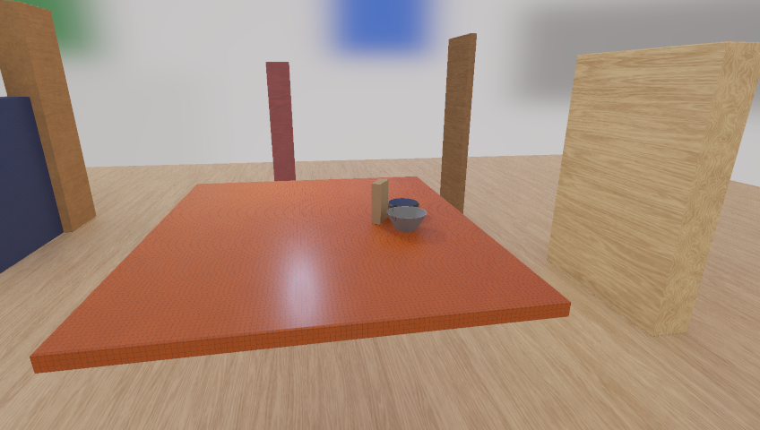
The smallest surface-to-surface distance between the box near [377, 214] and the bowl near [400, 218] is 19 millimetres.
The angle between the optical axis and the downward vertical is 72 deg.
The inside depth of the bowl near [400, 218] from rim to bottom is 39 millimetres.
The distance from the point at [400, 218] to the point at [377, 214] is 90 millimetres.
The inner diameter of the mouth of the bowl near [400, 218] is 93 millimetres.
